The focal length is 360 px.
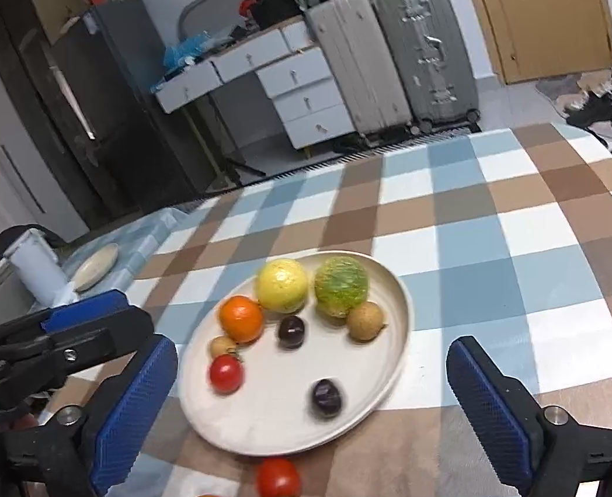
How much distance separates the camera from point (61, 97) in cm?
201.5

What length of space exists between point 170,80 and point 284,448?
203.6 cm

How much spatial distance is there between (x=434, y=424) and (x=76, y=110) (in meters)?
2.791

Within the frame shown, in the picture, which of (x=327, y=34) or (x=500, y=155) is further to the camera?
(x=327, y=34)

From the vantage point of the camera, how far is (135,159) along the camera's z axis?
214.1 centimetres

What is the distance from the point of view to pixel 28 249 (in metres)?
0.915

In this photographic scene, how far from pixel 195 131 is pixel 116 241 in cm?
131.7

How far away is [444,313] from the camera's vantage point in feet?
0.843

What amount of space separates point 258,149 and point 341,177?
2034 millimetres

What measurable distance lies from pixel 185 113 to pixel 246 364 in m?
2.141

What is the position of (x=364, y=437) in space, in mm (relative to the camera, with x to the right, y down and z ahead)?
(37, 121, 205)

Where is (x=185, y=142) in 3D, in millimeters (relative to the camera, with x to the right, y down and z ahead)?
(-783, -690, 2166)

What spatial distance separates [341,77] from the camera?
1.616 metres

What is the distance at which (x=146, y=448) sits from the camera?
25.9 centimetres

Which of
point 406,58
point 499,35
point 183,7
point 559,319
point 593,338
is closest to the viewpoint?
point 593,338

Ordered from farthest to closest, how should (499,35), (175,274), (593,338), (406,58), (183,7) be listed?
(183,7)
(499,35)
(406,58)
(175,274)
(593,338)

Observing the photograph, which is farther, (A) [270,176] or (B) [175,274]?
(A) [270,176]

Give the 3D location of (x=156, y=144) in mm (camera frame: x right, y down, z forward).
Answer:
(-938, -647, 2031)

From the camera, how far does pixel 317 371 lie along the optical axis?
0.857 ft

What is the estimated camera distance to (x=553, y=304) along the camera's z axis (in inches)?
8.39

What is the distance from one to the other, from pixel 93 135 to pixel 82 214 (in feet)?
3.079

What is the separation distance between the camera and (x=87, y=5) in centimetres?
188.5

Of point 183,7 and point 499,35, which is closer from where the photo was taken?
point 499,35
